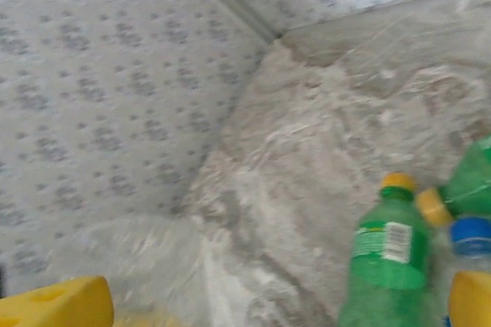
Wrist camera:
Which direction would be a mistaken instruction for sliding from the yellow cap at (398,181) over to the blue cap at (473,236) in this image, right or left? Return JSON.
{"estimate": "left"}
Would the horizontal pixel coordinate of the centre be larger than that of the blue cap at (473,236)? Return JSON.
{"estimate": "no"}
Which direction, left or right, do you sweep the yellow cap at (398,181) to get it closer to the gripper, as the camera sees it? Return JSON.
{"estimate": "left"}
